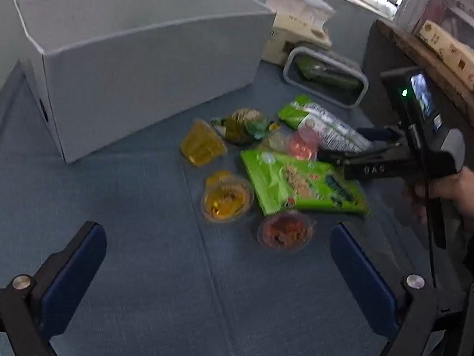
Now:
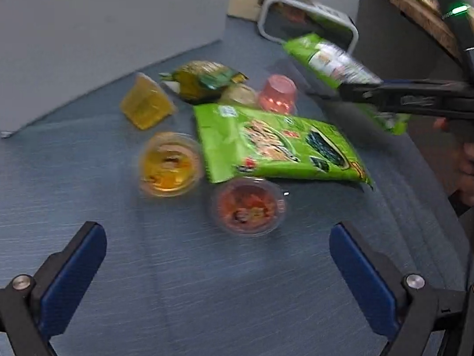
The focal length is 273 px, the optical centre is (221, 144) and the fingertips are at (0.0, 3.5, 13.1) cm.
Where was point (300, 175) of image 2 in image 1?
[322, 208]
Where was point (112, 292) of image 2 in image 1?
[181, 296]
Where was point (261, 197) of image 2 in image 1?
[295, 225]
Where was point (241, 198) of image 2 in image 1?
[282, 225]
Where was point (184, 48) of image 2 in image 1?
[222, 90]
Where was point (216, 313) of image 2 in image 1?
[261, 310]
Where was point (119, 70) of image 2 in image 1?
[171, 110]
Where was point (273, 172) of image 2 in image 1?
[304, 206]
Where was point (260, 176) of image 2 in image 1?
[295, 209]
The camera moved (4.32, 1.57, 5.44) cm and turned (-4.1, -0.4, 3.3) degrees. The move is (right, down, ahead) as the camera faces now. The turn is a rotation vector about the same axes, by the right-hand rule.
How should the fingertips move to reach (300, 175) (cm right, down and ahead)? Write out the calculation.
In image 1: (322, 208)
Lens distortion: too large to triangulate
Depth ≈ 18.3 cm
Right of the camera ≈ 5.5 cm
Down from the camera ≈ 2.1 cm
From the fingertips = (right, down, depth) - fingertips = (5.5, 2.1, 18.3) - (0.0, 3.5, 13.1) = (5.5, -1.4, 5.2) cm
Between the fingers? no
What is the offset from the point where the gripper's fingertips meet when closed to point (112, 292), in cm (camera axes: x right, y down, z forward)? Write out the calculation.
In image 1: (181, 296)
Lens distortion: too large to triangulate
Depth ≈ 13.7 cm
Right of the camera ≈ -6.5 cm
Down from the camera ≈ 8.9 cm
From the fingertips = (right, down, depth) - fingertips = (-6.5, 8.9, 13.7) - (0.0, 3.5, 13.1) = (-6.5, 5.4, 0.6) cm
Between the fingers? no
